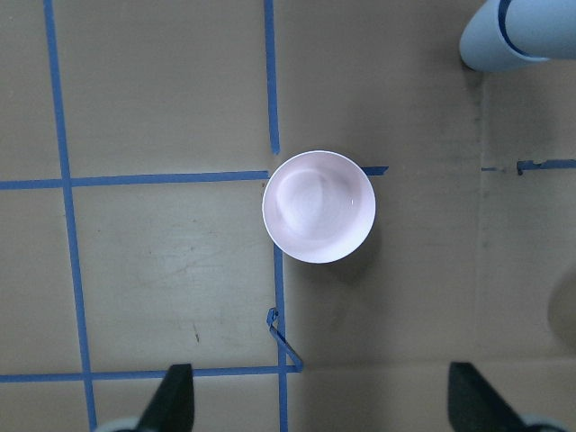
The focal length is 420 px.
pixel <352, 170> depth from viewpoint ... 44.1 centimeters
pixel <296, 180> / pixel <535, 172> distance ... 27.6 centimeters
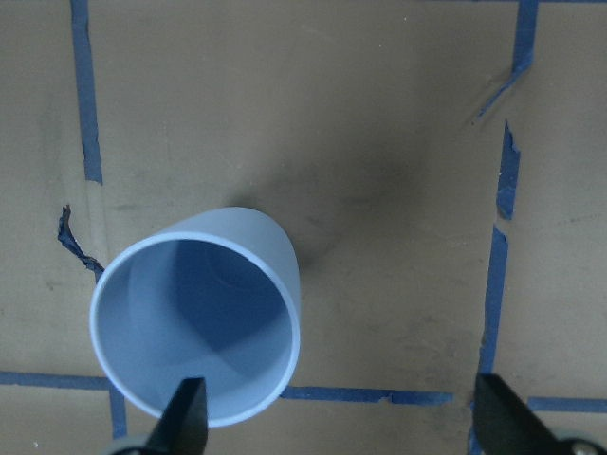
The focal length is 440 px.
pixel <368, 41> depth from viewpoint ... 23.0 centimeters
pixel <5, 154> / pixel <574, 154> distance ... 32.2 centimeters
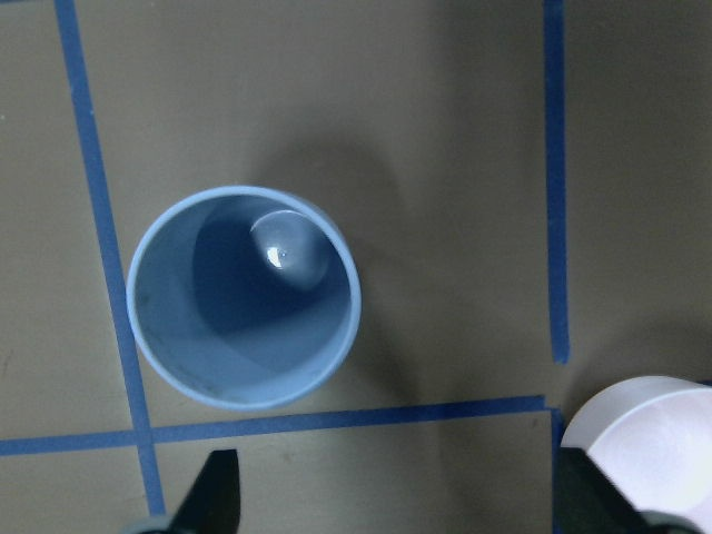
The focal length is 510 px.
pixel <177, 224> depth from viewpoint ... 18.1 centimeters
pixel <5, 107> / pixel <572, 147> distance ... 28.9 centimeters
